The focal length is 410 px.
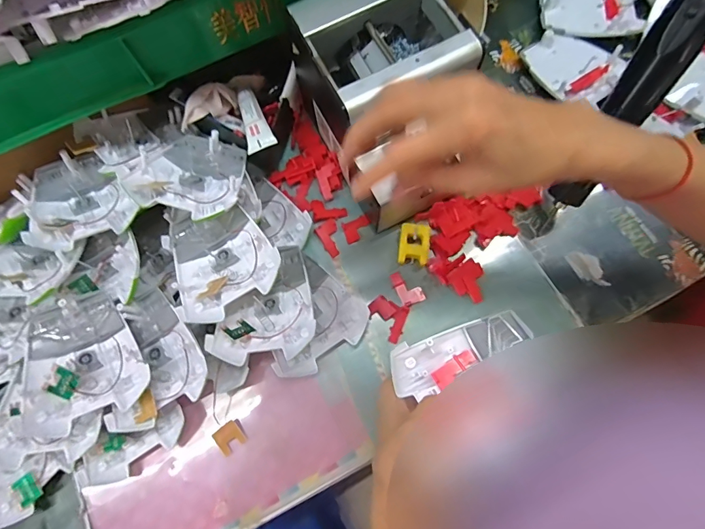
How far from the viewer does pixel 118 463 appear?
14.74 inches

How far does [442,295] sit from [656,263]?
21.4 cm

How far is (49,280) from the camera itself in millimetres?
360

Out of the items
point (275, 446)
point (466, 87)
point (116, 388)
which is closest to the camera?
point (466, 87)

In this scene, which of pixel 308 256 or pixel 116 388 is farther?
pixel 308 256

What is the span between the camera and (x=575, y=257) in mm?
426

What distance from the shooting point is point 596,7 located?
470mm

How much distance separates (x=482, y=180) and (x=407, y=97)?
6.2 cm

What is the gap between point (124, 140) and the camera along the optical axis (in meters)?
0.415

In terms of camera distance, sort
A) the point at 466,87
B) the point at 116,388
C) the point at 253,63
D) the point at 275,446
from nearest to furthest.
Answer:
the point at 466,87 < the point at 116,388 < the point at 275,446 < the point at 253,63

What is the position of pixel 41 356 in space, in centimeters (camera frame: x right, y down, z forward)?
(-26.9, 7.9, 34.4)

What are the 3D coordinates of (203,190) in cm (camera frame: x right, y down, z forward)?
(-14.0, -7.0, 37.4)

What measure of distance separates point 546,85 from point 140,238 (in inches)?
18.59

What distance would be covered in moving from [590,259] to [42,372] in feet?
1.705

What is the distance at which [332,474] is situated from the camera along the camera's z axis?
378 mm

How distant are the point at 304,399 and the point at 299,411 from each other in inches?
0.47

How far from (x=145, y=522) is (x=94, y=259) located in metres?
0.250

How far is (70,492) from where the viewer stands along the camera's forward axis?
1.243 feet

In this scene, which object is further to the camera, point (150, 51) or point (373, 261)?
point (373, 261)

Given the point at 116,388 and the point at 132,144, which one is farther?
the point at 132,144

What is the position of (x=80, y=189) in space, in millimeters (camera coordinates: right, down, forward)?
(-276, -76, 398)

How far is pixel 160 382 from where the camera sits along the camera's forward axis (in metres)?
0.364

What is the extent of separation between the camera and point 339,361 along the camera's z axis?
0.405 metres
